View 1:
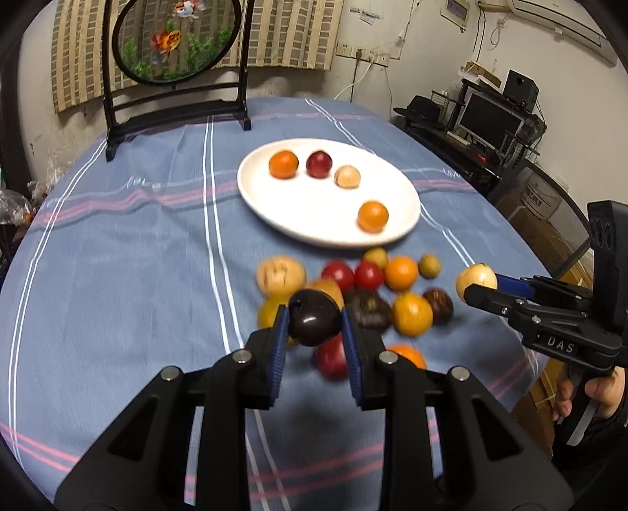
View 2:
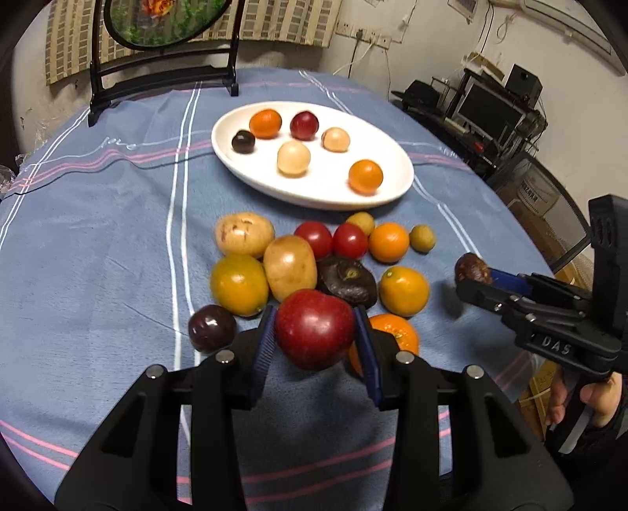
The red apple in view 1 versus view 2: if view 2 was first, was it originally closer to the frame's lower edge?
yes
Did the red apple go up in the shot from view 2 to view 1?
yes
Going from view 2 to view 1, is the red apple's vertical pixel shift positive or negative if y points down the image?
negative
